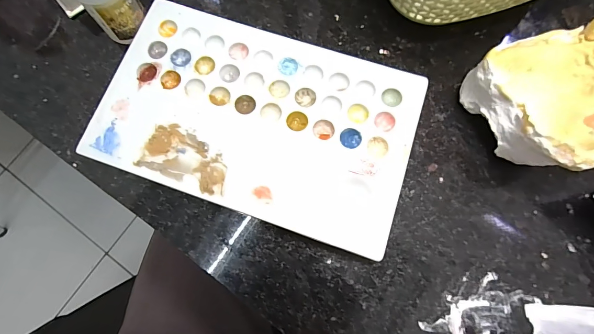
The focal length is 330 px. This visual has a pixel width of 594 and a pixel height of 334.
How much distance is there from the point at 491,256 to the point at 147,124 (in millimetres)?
177

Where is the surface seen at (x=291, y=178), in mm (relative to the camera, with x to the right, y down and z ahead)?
(-3, 5, 158)

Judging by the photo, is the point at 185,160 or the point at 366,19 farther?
the point at 366,19

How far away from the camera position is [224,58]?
168 mm

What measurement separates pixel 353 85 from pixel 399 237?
79 mm

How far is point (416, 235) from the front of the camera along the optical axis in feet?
0.55

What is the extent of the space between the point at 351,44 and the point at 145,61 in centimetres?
11.2

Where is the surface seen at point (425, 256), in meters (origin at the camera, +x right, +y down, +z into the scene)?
(0.061, 0.042, 0.164)

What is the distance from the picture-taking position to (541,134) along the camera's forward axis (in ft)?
0.46

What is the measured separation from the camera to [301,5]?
0.616 ft

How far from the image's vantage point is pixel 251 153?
15.9 centimetres

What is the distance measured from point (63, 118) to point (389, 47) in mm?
183

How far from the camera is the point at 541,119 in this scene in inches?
5.72

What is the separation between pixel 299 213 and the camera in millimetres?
155

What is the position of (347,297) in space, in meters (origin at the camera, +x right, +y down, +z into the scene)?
(0.023, 0.060, 0.159)

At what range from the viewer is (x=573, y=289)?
0.539ft

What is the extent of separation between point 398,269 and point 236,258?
0.08 metres

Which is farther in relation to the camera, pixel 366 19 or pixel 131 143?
pixel 366 19

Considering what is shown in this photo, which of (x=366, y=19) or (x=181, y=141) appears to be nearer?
(x=181, y=141)

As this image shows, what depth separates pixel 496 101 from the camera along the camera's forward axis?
0.16 m

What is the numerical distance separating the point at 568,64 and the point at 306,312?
0.16 m
